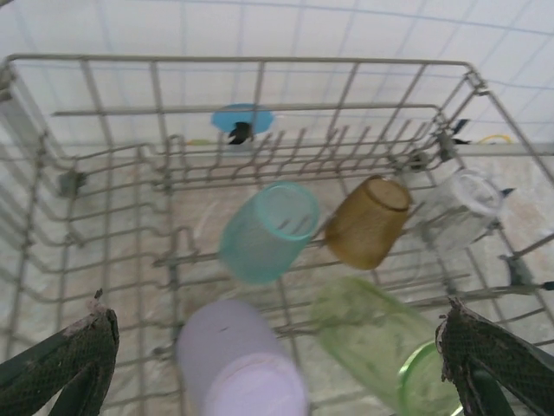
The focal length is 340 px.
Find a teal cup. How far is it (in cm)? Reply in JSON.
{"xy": [267, 230], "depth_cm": 26.6}
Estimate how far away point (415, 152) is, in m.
0.490
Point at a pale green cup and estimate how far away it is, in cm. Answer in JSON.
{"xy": [373, 334], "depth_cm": 24.9}
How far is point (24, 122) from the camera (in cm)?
31.9
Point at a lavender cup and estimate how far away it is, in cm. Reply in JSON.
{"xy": [239, 364], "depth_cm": 18.9}
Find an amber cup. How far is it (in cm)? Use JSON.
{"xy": [368, 221], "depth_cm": 32.1}
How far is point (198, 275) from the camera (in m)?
0.378
